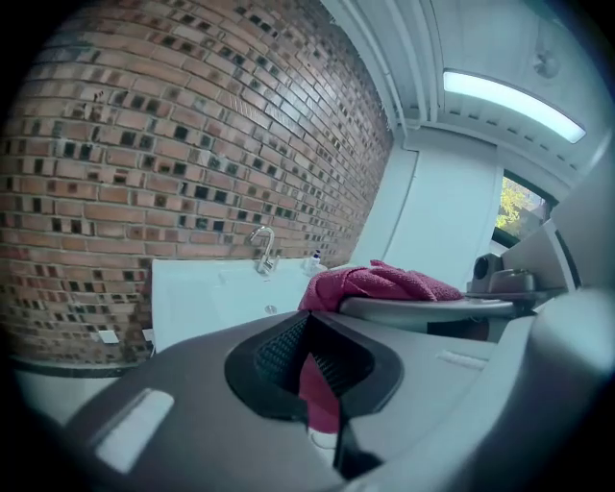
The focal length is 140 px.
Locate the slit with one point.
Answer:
(317,390)

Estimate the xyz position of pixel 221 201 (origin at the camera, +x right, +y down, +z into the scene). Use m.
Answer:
(-0.348, -0.171, 0.517)

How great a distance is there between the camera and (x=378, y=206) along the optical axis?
1.62 metres

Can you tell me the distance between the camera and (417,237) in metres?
1.35

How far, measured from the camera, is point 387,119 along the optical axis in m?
1.20

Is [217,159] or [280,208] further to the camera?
[280,208]

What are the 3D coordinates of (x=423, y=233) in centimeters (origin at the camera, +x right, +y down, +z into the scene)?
(122.6, -10.8, 131.3)

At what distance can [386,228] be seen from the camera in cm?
155.3

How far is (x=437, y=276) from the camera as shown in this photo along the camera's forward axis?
1208 mm

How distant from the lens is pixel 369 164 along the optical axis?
4.110 feet

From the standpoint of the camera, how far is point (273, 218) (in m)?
0.74

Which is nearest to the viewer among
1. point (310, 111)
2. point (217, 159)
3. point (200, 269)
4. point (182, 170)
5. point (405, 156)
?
point (182, 170)

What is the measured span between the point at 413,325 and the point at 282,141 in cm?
76.3

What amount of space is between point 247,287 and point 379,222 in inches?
61.58

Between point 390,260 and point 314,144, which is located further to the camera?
point 390,260

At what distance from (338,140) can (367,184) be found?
2.218 feet

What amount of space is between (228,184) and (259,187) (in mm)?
145

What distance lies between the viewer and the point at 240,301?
1.684 ft
